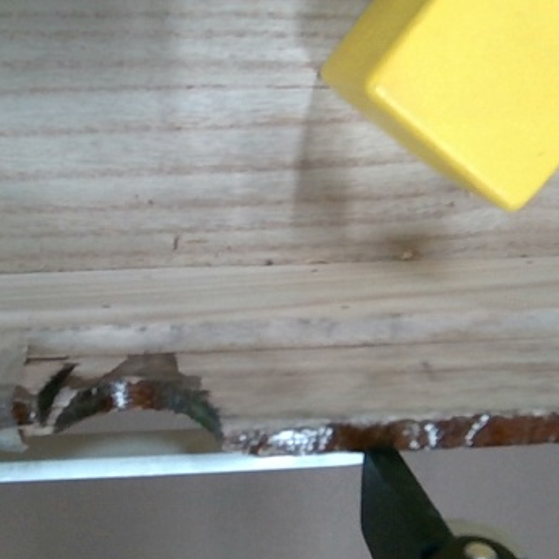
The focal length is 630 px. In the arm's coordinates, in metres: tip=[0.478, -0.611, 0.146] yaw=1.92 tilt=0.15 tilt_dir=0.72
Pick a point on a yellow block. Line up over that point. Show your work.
Yellow block: pixel (498, 46)
Going straight down, the gripper lands at: (175, 444)
Gap right in the image ≈ 0.072 m
Gap up in the image ≈ 0.107 m
Image right, in the arm's axes = (cos(yaw), sin(yaw)) = (cos(1.92), sin(1.92)) = (-0.342, 0.940)
Image up, in the arm's axes = (-sin(yaw), cos(yaw)) = (-0.940, -0.342)
Move = gap right × image right + gap up × image up = 0.072 × (-0.342, 0.940) + 0.107 × (-0.940, -0.342) = (-0.125, 0.031) m
Goal = tip + move = (0.478, -0.611) + (-0.125, 0.031) = (0.353, -0.580) m
Length of the move = √((-0.125)² + 0.031²) = 0.129 m
Lined up before the move (within 0.02 m)? 0.129 ≥ 0.02, so no
